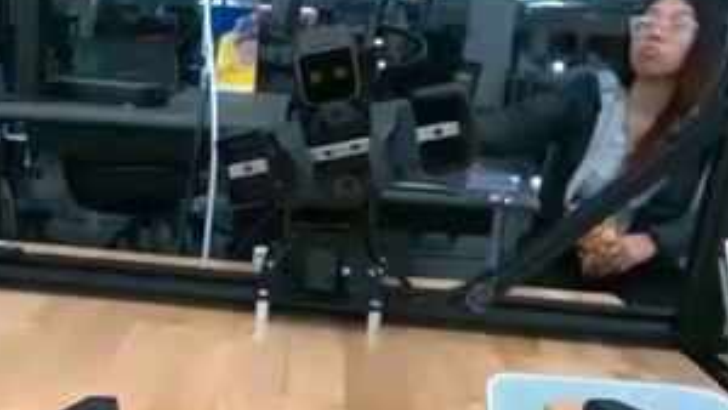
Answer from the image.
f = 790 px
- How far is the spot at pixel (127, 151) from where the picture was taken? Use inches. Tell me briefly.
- Estimated at 43.7 in.
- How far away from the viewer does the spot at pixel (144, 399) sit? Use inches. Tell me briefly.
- Maybe 21.5 in.
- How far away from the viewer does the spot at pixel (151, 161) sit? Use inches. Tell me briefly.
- Roughly 44.0 in from the viewpoint.
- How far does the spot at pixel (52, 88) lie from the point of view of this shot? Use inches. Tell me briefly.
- Around 48.1 in.
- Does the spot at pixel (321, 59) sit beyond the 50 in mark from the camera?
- No.
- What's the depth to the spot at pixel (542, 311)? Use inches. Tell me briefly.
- That's 32.2 in.
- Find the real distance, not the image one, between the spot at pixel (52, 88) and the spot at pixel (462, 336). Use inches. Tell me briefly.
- roughly 31.8 in
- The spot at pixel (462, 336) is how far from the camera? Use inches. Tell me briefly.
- 30.0 in or so.
